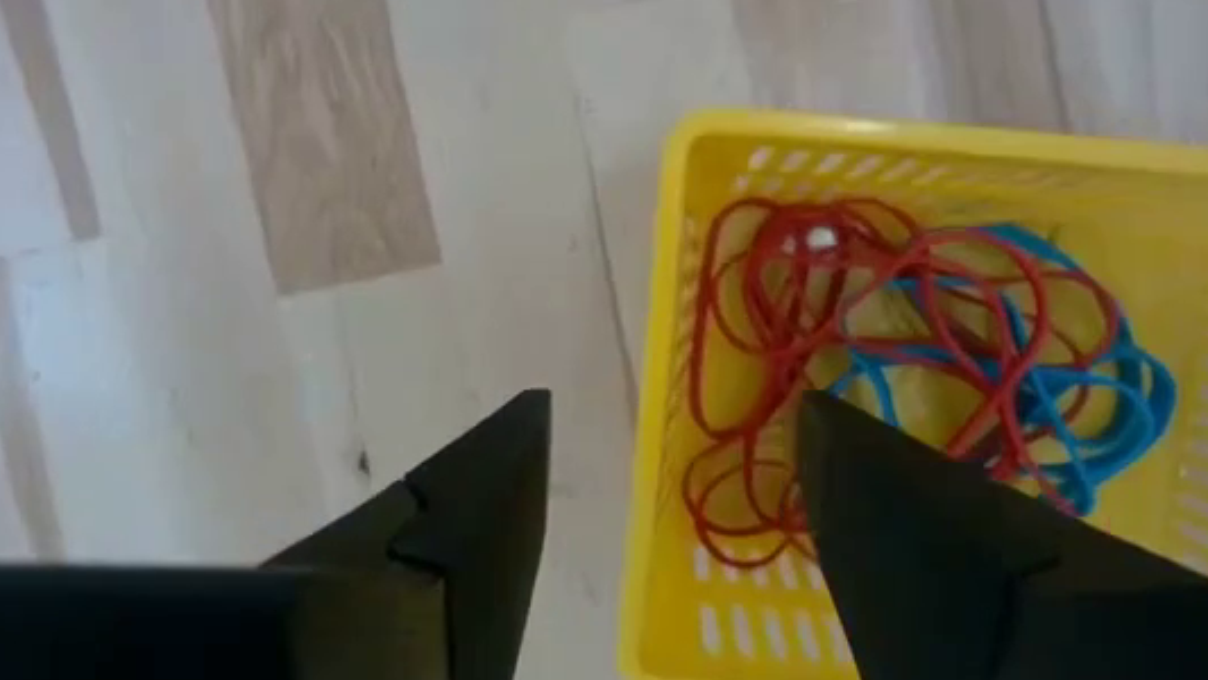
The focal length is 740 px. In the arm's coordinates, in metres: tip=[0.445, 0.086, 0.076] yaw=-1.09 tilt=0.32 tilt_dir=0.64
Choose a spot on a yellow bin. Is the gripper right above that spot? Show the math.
Yellow bin: at (1195, 223)
Going straight down, the gripper lands at: (670, 393)
Gap right in the image ≈ 0.129 m
Gap up in the image ≈ 0.034 m
Image right, in the arm's axes = (cos(yaw), sin(yaw)) = (cos(-1.09), sin(-1.09)) = (0.462, -0.887)
Image up, in the arm's axes = (-sin(yaw), cos(yaw)) = (0.887, 0.462)
Move = gap right × image right + gap up × image up = 0.129 × (0.462, -0.887) + 0.034 × (0.887, 0.462) = (0.090, -0.099) m
New position = tip + move = (0.445, 0.086) + (0.090, -0.099) = (0.535, -0.013) m
Length of the move = √(0.090² + (-0.099)²) = 0.134 m
Lined up (within 0.02 m)? 0.134 ≥ 0.02, so no
